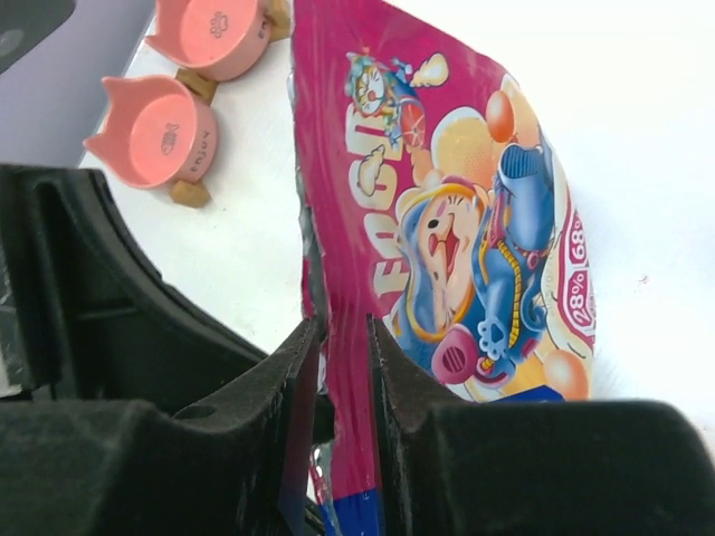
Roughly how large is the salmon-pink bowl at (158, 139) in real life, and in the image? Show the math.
Physical size ≈ 12.7 cm
Edges: (137, 187), (170, 77)
Size in the image = √((170 − 137)² + (187 − 77)²) = 115 px
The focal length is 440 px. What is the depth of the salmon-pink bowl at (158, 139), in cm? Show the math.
Depth = focal length × physical size ÷ size in the image = 440 × 12.7 ÷ 115 = 48.6 cm
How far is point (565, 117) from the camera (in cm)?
39.8
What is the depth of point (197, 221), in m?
0.51
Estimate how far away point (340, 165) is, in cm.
16.6
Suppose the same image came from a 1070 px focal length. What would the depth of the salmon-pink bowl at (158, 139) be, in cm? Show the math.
Depth = focal length × physical size ÷ size in the image = 1070 × 12.7 ÷ 115 = 118.2 cm
